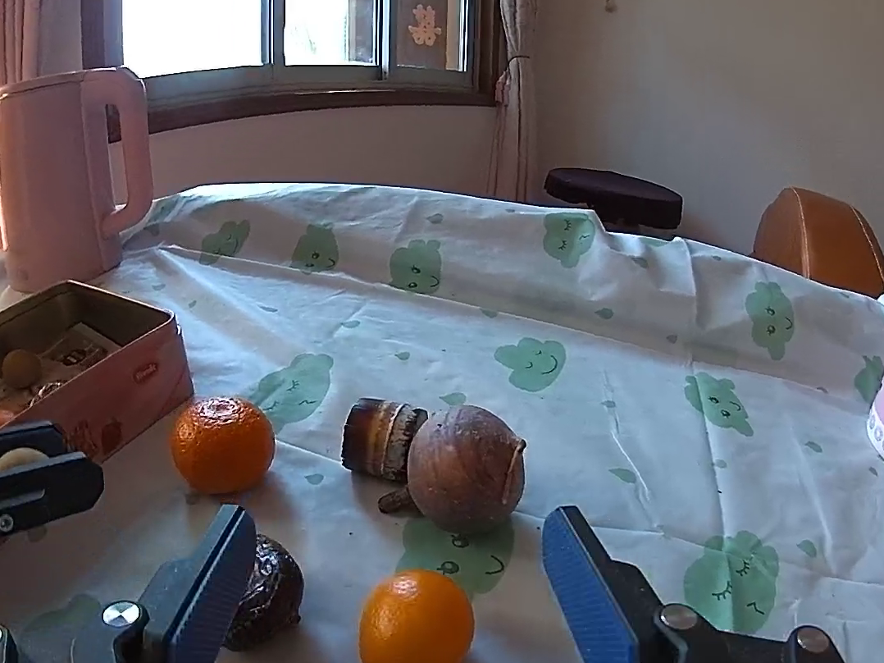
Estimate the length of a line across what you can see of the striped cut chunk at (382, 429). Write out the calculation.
Actual size: about 3.4 cm
Opposite edges: (367, 476), (392, 400)
Size in the image = sqrt((392 - 367)^2 + (476 - 400)^2) = 80 px
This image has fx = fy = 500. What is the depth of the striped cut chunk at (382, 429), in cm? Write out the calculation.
Depth = focal length * actual size / size in the image = 500 * 3.4 / 80 = 21.2 cm
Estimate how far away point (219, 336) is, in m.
0.33
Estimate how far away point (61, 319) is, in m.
0.32
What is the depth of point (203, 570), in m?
0.09
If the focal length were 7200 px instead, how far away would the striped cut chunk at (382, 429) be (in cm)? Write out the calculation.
Depth = focal length * actual size / size in the image = 7200 * 3.4 / 80 = 306.0 cm
